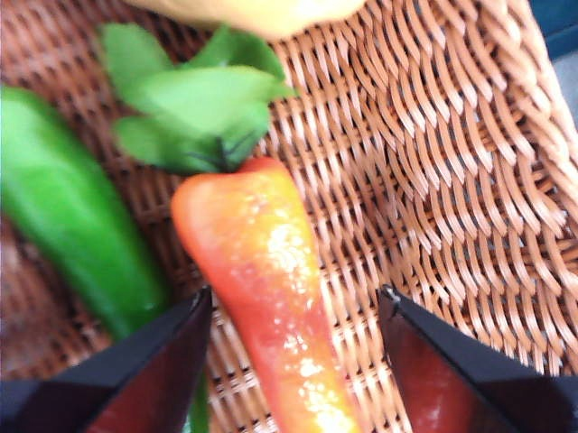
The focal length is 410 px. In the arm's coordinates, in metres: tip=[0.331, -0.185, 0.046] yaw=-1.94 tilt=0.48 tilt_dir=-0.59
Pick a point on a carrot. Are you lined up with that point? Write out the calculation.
Carrot: at (265, 279)
Going straight down, the gripper lands at: (295, 299)
Gap right in the image: about -0.010 m
Gap up in the image: about 0.007 m
Image right, in the arm's axes = (cos(yaw), sin(yaw)) = (cos(-1.94), sin(-1.94)) = (-0.361, -0.933)
Image up, in the arm's axes = (-sin(yaw), cos(yaw)) = (0.933, -0.361)
Move = gap right * image right + gap up * image up = -0.010 * (-0.361, -0.933) + 0.007 * (0.933, -0.361) = (0.010, 0.007) m
Goal = tip + move = (0.331, -0.185) + (0.010, 0.007) = (0.341, -0.178) m
Distance to move = sqrt(0.010^2 + 0.007^2) = 0.012 m
Lined up (within 0.02 m)? 0.012 < 0.02, so yes
